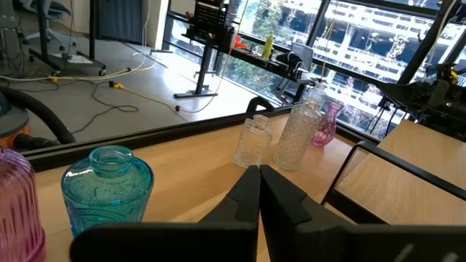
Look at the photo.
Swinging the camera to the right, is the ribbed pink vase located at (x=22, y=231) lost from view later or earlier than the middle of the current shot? Earlier
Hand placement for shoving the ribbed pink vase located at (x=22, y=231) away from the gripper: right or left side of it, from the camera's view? Right
